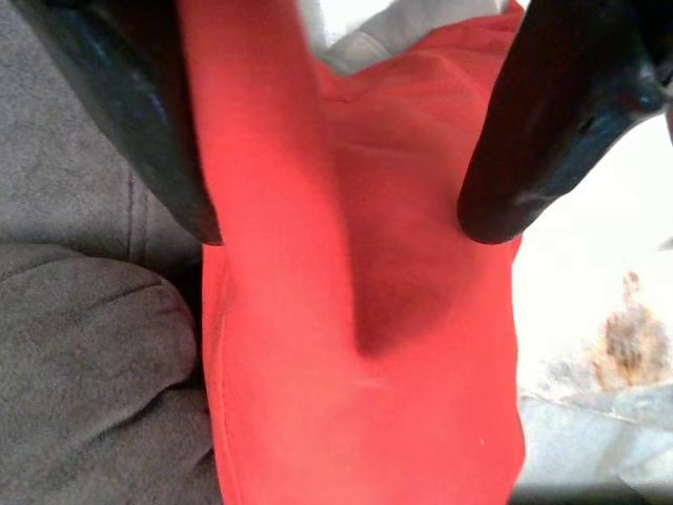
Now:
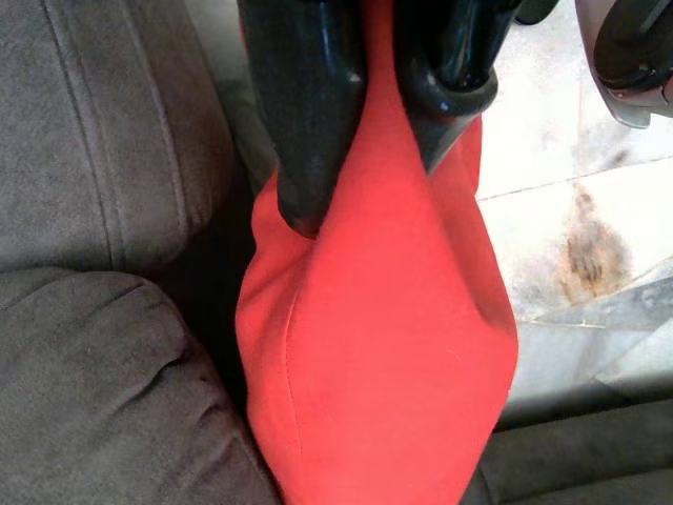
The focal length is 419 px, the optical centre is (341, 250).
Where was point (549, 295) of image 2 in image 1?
[579, 375]
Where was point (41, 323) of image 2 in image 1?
[29, 308]
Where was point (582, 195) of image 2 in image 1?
[629, 273]
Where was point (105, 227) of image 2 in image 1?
[130, 212]
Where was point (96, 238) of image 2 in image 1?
[117, 222]
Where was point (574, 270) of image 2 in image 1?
[610, 353]
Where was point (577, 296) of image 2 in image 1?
[610, 381]
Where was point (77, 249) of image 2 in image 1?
[93, 231]
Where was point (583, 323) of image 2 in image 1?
[612, 413]
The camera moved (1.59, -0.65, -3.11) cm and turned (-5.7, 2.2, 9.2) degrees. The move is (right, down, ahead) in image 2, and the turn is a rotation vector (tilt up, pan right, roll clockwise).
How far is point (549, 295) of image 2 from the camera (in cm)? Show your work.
Match in image 1: (579, 375)
Lens distortion: small
Corrected for the turn = (579, 375) rotated by (5.7, -2.2, -9.2) degrees = (567, 292)
Shift in x = 567 - 549 = 18 px
Pixels from centre = 567 - 341 = 226 px
Depth = (focal length × move right - pixels from centre × move ahead) / shift = (419 × 1.59 - 226 × (-3.11)) / 18 = (666.21 - (-702.86)) / 18 = 1369.07 / 18 = 76.1 cm
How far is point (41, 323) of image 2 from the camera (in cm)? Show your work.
Match in image 1: (29, 308)
Lens distortion: small
Corrected for the turn = (29, 308) rotated by (5.7, -2.2, -9.2) degrees = (19, 318)
Shift in x = 19 - 41 = -22 px
Pixels from centre = 19 - 341 = -322 px
Depth = (focal length × move right - pixels from centre × move ahead) / shift = (419 × 1.59 - (-322) × (-3.11)) / (-22) = (666.21 - 1001.42) / (-22) = -335.21 / (-22) = 15.2 cm
